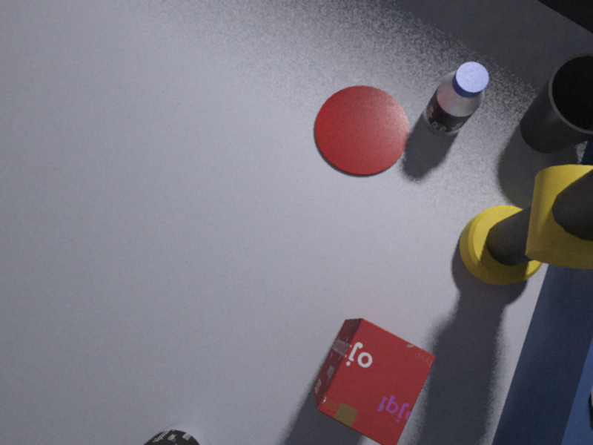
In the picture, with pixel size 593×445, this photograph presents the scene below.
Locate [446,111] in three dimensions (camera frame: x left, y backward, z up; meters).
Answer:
(-0.148, -0.515, 0.109)

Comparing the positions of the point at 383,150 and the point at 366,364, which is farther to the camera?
the point at 383,150

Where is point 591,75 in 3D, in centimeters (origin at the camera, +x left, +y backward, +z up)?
(-29.0, -51.5, 14.5)

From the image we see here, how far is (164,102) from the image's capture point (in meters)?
0.578

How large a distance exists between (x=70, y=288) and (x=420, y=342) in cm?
36.4

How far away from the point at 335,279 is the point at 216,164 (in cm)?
17.7

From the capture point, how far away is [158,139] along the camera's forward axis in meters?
0.570

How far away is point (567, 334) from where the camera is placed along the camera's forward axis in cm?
45.3

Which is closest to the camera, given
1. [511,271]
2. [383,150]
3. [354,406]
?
[354,406]

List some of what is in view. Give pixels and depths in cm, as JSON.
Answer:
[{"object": "box", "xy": [371, 380], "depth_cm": 39.0}, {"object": "bottle", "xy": [456, 99], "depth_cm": 49.6}]

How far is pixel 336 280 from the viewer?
1.777ft

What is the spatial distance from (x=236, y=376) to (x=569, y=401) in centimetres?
29.8

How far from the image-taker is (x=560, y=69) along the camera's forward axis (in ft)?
1.632

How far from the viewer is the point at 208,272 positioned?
543 mm

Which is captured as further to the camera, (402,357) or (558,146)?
(558,146)

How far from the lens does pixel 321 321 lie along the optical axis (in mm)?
534

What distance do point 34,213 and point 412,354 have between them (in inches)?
16.27

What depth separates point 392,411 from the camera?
15.18 inches
